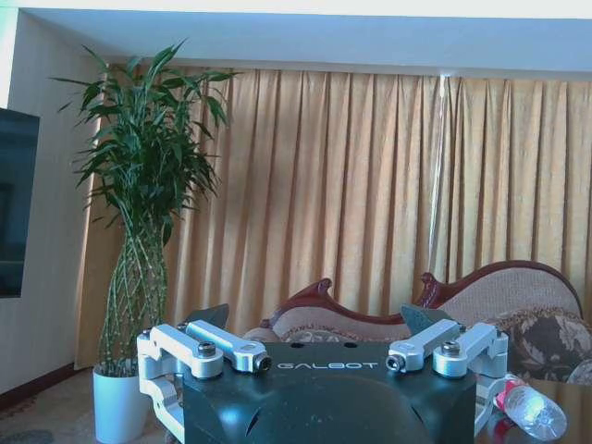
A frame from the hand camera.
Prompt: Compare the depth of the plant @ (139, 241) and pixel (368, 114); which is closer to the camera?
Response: Looks like the plant @ (139, 241).

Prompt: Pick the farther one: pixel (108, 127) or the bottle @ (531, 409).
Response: pixel (108, 127)

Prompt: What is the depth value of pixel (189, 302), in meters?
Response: Somewhere near 2.63 m.

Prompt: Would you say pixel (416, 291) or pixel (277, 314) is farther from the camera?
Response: Pixel (416, 291) is deeper.

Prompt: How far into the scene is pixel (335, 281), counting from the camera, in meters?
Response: Pixel (335, 281) sits about 2.57 m away.

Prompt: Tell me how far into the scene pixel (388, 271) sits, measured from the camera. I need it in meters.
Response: Roughly 2.57 m.

